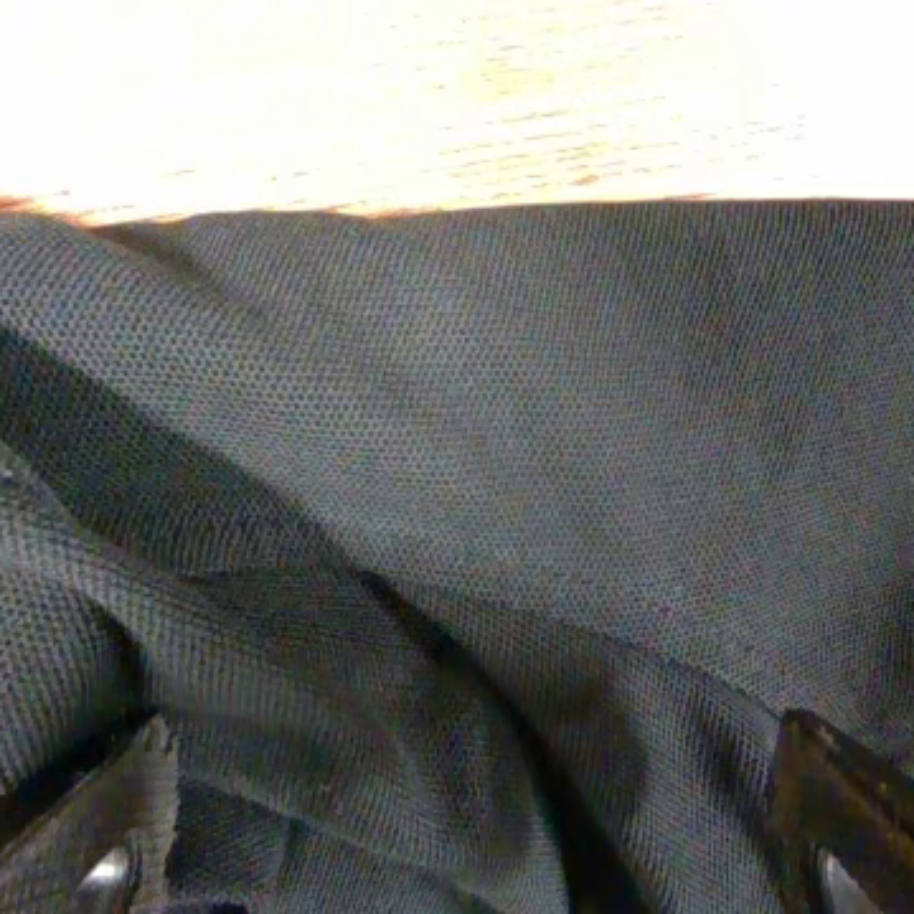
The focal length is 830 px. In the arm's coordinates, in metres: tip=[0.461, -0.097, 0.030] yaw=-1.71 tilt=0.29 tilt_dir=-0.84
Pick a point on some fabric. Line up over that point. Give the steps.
Fabric: at (470, 498)
Where the gripper would land: (437, 634)
Offset right in the picture ≈ 0.005 m
Offset up in the picture ≈ 0.021 m
Picture right, in the arm's axes = (cos(yaw), sin(yaw)) = (cos(-1.71), sin(-1.71)) = (-0.139, -0.990)
Picture up, in the arm's axes = (-sin(yaw), cos(yaw)) = (0.990, -0.139)
Move = offset right * picture right + offset up * picture up = 0.005 * (-0.139, -0.990) + 0.021 * (0.990, -0.139) = (0.020, -0.008) m
Target = tip + move = (0.461, -0.097) + (0.020, -0.008) = (0.481, -0.105) m
Length of the move = sqrt(0.020^2 + (-0.008)^2) = 0.022 m
Lined up before the move (within 0.02 m)? 0.022 >= 0.02, so no
